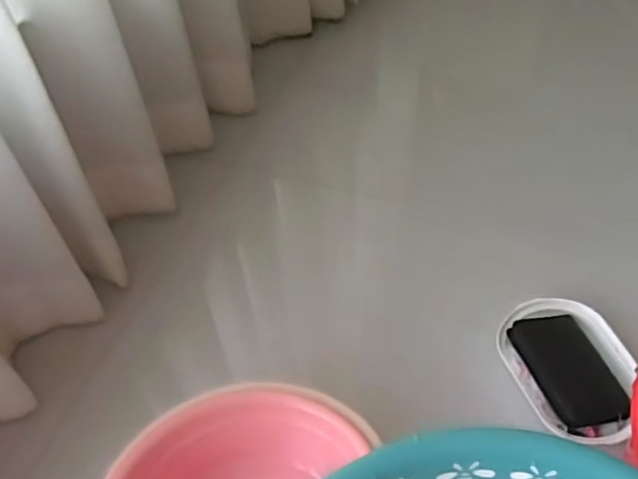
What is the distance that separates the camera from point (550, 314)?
965 mm

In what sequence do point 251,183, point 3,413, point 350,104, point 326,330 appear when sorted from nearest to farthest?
1. point 3,413
2. point 251,183
3. point 350,104
4. point 326,330

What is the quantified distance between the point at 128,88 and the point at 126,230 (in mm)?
243

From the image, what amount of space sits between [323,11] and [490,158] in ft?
3.060

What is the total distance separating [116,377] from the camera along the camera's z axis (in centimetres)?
107.1

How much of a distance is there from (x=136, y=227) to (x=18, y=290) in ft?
0.810

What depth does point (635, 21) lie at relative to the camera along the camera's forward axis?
1911 mm

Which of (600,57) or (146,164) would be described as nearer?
(146,164)

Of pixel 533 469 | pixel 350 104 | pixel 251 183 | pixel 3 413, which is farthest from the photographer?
pixel 350 104

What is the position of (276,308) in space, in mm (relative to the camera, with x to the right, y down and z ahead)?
(-105, 184, 1818)

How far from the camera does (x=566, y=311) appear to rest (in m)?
0.962

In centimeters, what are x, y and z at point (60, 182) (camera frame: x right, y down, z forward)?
(-32.4, -6.8, 95.5)

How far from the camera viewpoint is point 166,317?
1269 mm

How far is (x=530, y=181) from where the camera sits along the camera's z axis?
2.207 metres

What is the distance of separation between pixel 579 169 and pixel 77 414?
168.6cm

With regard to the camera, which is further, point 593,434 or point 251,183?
point 251,183

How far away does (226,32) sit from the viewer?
49.60 inches

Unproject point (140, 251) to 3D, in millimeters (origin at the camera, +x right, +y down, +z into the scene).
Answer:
(-287, 25, 1193)

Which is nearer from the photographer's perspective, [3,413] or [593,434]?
[593,434]

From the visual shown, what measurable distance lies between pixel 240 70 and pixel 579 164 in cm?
124.6

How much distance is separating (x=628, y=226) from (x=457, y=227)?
1.905ft

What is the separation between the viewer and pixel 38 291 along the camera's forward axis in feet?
3.287

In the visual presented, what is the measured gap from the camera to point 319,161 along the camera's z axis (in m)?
1.820
